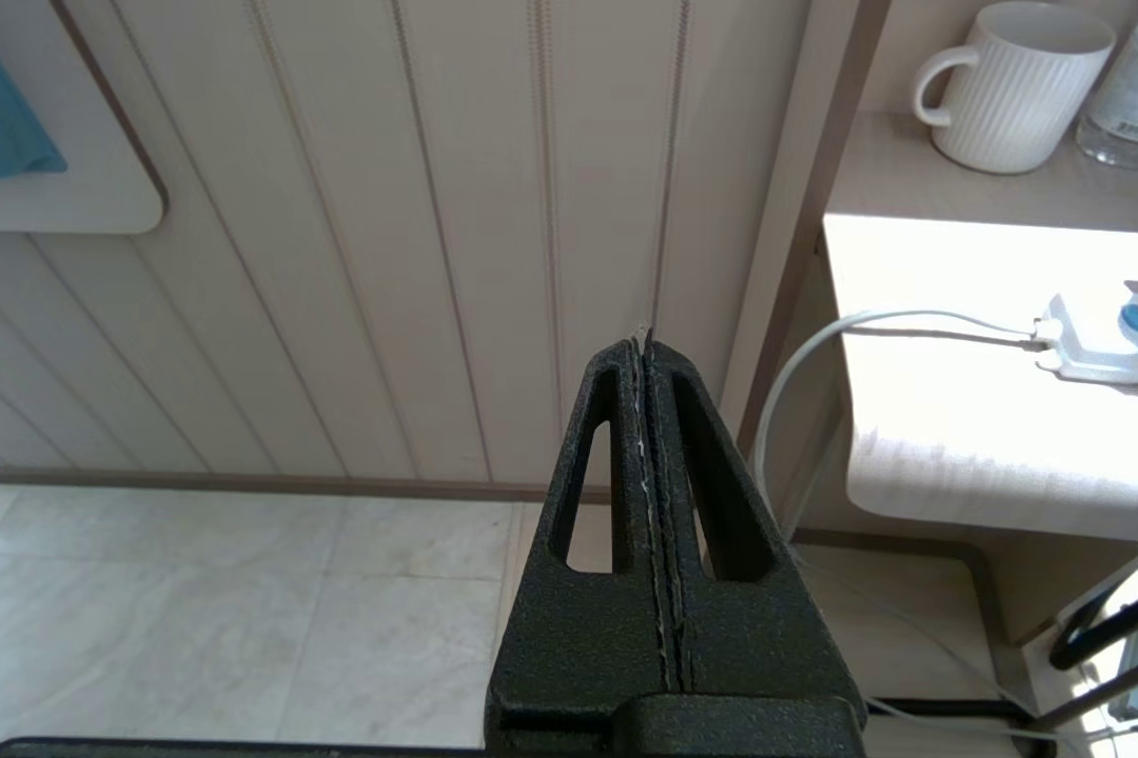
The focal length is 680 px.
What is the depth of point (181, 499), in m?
1.071
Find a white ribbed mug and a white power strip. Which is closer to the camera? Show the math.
White ribbed mug: at (1028, 59), depth ≈ 42.6 cm
White power strip: at (1127, 338), depth ≈ 35.3 cm
Comparison: 35.3 < 42.6
Answer: white power strip
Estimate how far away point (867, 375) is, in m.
0.374
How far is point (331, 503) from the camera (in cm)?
105.5
